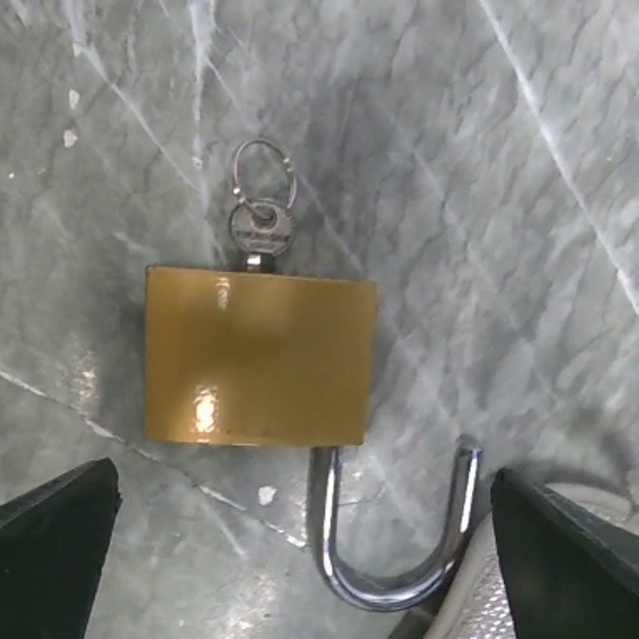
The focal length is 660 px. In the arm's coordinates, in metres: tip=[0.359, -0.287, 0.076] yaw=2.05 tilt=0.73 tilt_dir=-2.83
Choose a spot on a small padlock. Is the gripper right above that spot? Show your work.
Small padlock: pixel (259, 357)
Spot straight below the gripper: (287, 438)
Offset right in the image ≈ -0.008 m
Offset up in the image ≈ 0.024 m
Image right, in the arm's axes = (cos(yaw), sin(yaw)) = (cos(2.05), sin(2.05)) = (-0.461, 0.887)
Image up, in the arm's axes = (-sin(yaw), cos(yaw)) = (-0.887, -0.461)
Move = offset right × image right + offset up × image up = -0.008 × (-0.461, 0.887) + 0.024 × (-0.887, -0.461) = (-0.018, -0.018) m
Target = tip + move = (0.359, -0.287) + (-0.018, -0.018) = (0.341, -0.305) m
Distance to move = √((-0.018)² + (-0.018)²) = 0.025 m
Lined up (within 0.02 m)? 0.025 ≥ 0.02, so no
